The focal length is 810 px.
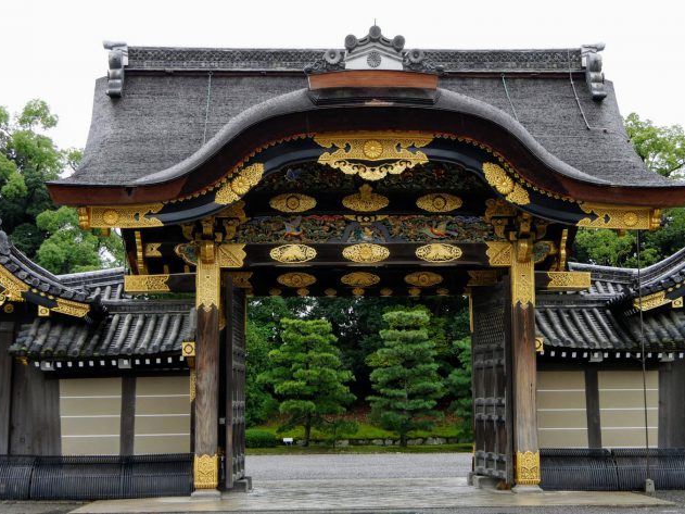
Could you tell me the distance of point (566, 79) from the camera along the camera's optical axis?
13057 millimetres

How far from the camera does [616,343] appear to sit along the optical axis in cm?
1155

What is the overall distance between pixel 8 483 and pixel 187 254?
13.0 ft

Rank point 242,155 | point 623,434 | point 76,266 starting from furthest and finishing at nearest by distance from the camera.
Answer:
point 76,266
point 623,434
point 242,155

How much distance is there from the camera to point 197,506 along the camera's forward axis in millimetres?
9143

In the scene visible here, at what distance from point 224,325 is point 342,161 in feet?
9.12

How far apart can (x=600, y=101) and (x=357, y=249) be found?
16.3 feet

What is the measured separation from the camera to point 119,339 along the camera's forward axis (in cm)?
1178

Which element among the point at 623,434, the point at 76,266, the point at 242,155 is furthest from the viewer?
the point at 76,266

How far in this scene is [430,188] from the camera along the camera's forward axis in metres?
10.5

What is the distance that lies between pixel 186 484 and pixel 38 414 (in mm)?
2537

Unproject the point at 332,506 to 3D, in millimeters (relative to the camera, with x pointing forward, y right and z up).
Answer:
(9215, -111, -2842)

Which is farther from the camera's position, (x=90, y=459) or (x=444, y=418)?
(x=444, y=418)

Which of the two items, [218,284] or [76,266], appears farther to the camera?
[76,266]

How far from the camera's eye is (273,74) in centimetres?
1308

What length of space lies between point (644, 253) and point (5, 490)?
85.4 feet

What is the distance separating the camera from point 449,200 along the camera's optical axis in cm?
1061

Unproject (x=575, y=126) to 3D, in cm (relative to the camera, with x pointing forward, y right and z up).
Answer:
(1204, 349, 195)

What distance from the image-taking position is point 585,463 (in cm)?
1088

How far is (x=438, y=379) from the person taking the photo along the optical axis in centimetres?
2916

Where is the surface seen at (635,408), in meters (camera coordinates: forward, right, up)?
(11.72, 4.27, -2.20)

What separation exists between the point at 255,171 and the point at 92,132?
3.98m

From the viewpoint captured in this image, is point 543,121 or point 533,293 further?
point 543,121
